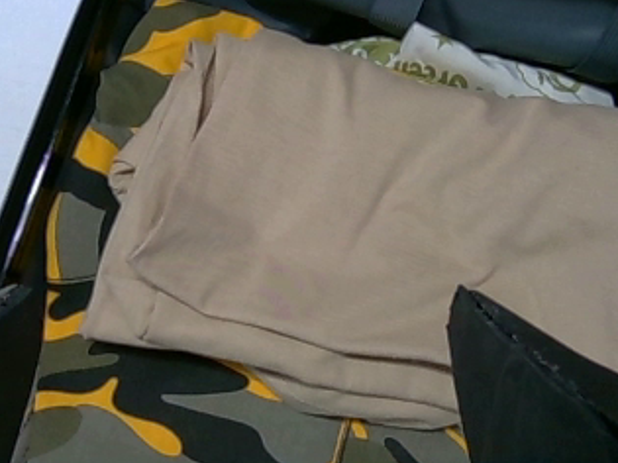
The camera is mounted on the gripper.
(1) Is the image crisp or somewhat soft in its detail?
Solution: Somewhat soft and grainy
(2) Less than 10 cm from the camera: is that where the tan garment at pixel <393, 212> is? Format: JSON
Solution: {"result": false}
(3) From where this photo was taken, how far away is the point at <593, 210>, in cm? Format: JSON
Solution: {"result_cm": 31.1}
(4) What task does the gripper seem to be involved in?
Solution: It seems to be handling or folding a piece of cloth.
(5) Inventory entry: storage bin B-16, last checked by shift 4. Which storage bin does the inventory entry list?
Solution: The entry lists storage bin B-16.
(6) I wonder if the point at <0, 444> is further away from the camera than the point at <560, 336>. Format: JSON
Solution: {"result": false}
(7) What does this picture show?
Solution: A folded tan piece of fabric lies on camouflage-patterned cloth, with dark gripper parts at the edges and a white and green printed item behind it.
